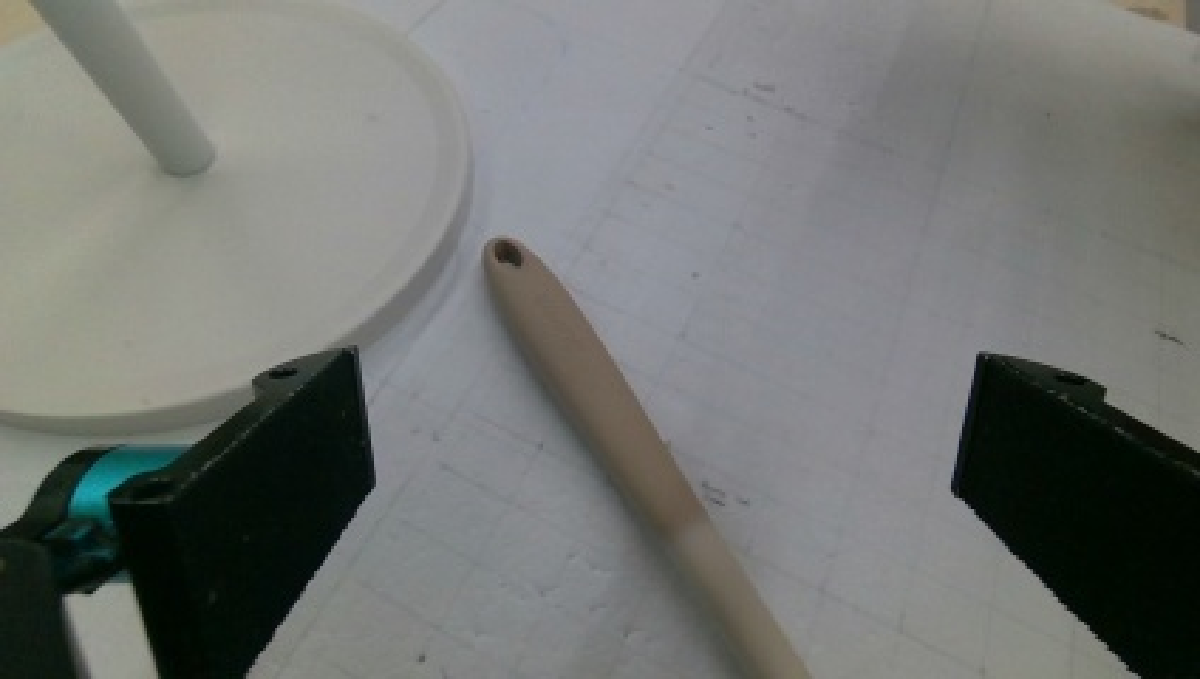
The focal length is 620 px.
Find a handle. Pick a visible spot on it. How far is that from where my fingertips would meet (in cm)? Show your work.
Where the fingertips would meet: pixel (652, 380), depth ~ 11.4 cm
Handle: pixel (556, 338), depth ~ 19.7 cm
Forward = object depth - fingertip depth = 19.7 - 11.4 = 8.3 cm
Right of the fingertips ~ -2.4 cm
Down from the fingertips ~ -0.8 cm
Straight-line distance = sqrt(forward**2 + right**2 + down**2) = sqrt(8.3**2 + (-2.4)**2 + (-0.8)**2) = 8.7 cm
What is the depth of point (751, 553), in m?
0.185
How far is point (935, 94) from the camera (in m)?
0.302
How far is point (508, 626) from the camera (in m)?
0.170
